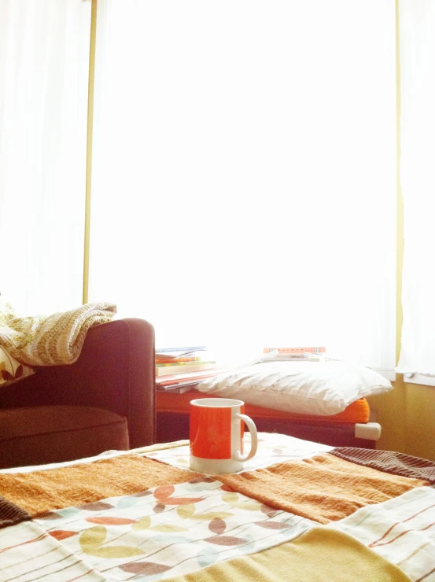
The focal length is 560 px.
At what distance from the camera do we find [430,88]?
2027mm

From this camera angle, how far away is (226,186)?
2.58 m

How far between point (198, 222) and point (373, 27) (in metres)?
1.10

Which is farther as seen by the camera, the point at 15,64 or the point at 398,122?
the point at 15,64

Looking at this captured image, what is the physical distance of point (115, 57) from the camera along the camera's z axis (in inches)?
117

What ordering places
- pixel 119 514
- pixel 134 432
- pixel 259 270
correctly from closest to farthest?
pixel 119 514
pixel 134 432
pixel 259 270

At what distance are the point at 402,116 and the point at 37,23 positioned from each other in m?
1.93

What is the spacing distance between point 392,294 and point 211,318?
806 mm

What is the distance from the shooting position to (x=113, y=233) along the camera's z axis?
113 inches

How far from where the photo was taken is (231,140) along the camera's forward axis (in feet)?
8.52

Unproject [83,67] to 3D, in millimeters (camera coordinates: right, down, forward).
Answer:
(-742, -1242, 3086)

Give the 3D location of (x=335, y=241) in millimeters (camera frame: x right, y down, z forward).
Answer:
(486, -203, 2291)

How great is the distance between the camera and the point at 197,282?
8.56ft

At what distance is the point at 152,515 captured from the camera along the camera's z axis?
0.62 meters

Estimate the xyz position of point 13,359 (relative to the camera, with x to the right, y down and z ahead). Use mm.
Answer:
(-614, 205, 1675)

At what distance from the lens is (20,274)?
2.73 metres

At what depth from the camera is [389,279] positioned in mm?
2188

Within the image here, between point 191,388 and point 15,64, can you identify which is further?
point 15,64

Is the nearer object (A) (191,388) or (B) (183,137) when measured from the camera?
(A) (191,388)

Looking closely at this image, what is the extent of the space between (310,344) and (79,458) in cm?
120

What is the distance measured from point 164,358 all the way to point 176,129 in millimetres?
1250

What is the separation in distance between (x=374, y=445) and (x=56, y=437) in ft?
3.26

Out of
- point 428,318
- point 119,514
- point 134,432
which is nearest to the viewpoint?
point 119,514
